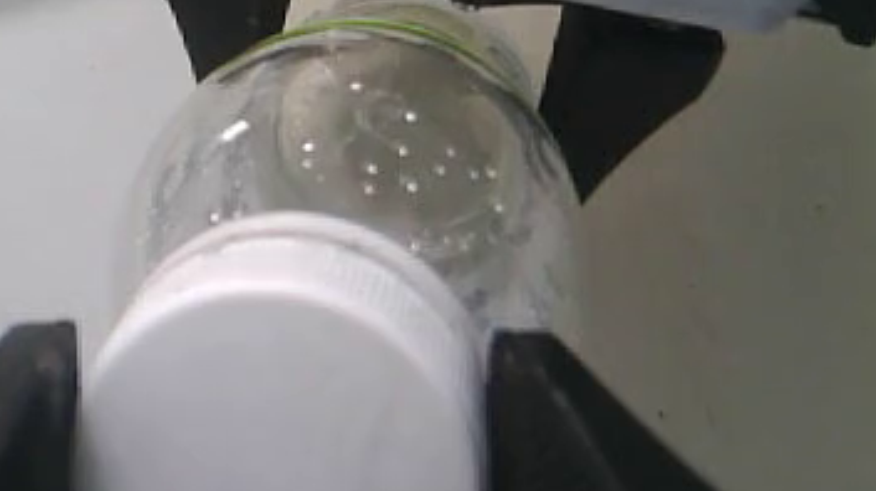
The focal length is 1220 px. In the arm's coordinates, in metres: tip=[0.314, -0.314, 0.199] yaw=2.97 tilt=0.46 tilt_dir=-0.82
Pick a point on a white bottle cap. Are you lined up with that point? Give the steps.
White bottle cap: at (281, 440)
Spot straight below the gripper: (297, 418)
Error right in the image ≈ 0.003 m
Error up in the image ≈ 0.002 m
Image right, in the arm's axes = (cos(yaw), sin(yaw)) = (cos(2.97), sin(2.97)) = (-0.985, 0.171)
Image up, in the arm's axes = (-sin(yaw), cos(yaw)) = (-0.171, -0.985)
Move = error right × image right + error up × image up = 0.003 × (-0.985, 0.171) + 0.002 × (-0.171, -0.985) = (-0.003, -0.001) m
Goal = tip + move = (0.314, -0.314) + (-0.003, -0.001) = (0.311, -0.315) m
Distance to move = √((-0.003)² + (-0.001)²) = 0.003 m
Lined up (within 0.02 m)? 0.003 < 0.02, so yes
